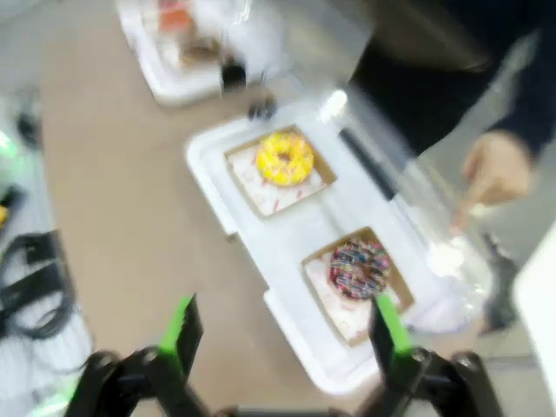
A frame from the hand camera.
### Tell me the distance from the viewpoint to the cardboard box at column 267, row 197. (Unit: centimeters)
50.3cm

### How far back from the lens is the yellow sprinkled donut? (Unit: centimeters)
50.9cm

### Looking at the picture, what's the actual width of the yellow sprinkled donut? (Unit: centimeters)
9.3cm

